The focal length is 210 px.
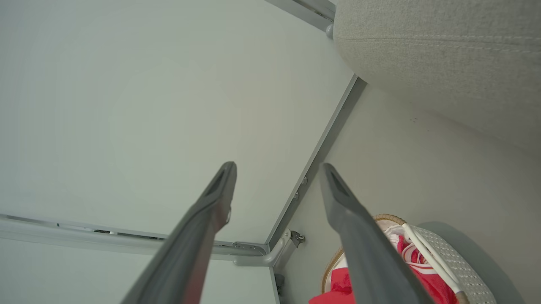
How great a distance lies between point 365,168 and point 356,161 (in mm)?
52

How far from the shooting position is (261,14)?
58.3 centimetres

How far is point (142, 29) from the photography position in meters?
0.55

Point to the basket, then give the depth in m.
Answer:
(448, 257), 0.308 m

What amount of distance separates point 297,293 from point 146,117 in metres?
0.86

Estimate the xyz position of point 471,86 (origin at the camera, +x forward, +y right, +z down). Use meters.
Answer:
(0.187, 0.188, -0.060)

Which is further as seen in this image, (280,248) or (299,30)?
(280,248)

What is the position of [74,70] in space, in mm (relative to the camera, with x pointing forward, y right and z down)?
(553, -545, -226)

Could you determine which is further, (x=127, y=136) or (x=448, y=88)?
(x=127, y=136)

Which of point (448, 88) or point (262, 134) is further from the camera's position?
point (262, 134)

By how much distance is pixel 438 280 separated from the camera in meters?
0.31

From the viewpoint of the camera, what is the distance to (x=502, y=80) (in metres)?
0.16

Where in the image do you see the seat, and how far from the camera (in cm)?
[444,55], 19.2 cm

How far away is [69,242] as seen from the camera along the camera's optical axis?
26.53 inches

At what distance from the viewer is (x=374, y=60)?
302mm

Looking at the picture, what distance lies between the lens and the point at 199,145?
737 mm

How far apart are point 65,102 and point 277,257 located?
919 millimetres

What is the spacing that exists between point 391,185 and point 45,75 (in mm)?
991

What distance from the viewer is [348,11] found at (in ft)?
1.07
